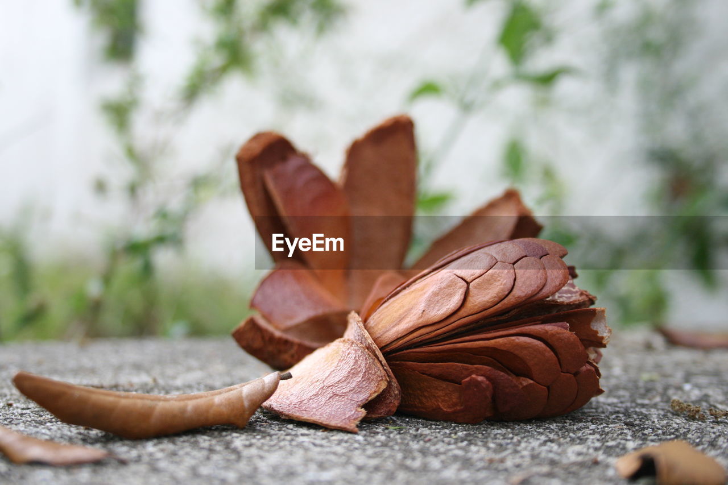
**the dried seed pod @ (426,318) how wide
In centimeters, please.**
roughly 9.8 cm

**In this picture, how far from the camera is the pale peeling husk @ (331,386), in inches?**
roughly 11.2 in

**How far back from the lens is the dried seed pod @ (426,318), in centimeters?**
roughly 28.4 cm

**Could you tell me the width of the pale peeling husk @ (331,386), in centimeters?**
roughly 4.1 cm

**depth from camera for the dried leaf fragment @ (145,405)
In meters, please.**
roughly 0.257 m

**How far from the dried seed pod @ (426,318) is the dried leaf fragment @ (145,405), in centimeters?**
roughly 9.3 cm

